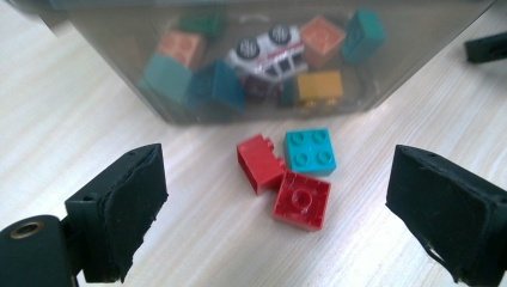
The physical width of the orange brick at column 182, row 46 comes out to 0.8 inches.
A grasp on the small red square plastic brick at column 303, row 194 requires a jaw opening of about 1.3 inches.
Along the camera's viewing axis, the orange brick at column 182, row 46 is 4.9 inches out.
